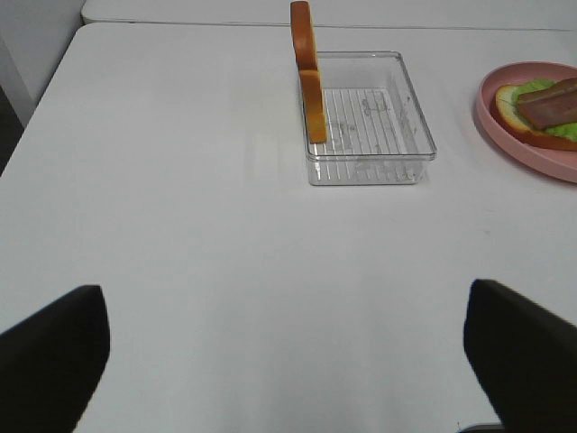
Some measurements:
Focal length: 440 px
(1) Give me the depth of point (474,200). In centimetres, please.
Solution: 47.7
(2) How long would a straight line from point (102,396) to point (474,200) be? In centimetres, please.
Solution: 39.4
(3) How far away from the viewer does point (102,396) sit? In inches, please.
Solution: 13.2
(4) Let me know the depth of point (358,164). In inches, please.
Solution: 18.3
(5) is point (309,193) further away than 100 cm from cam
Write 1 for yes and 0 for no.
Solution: 0
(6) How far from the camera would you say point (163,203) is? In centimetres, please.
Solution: 45.9
